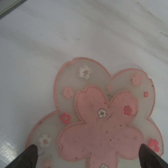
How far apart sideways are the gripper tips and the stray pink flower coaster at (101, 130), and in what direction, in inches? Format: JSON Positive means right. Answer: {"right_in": 0.6}
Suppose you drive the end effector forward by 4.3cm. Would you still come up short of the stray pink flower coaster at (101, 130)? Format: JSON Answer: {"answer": false}
